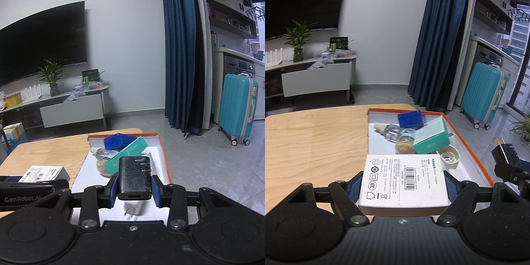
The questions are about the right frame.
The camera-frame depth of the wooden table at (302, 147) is 322 mm.
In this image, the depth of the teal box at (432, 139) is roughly 288 mm.
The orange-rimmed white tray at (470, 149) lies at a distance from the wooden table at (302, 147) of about 406 mm.
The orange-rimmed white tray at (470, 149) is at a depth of 334 mm.
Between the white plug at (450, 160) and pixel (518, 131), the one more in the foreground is the white plug at (450, 160).
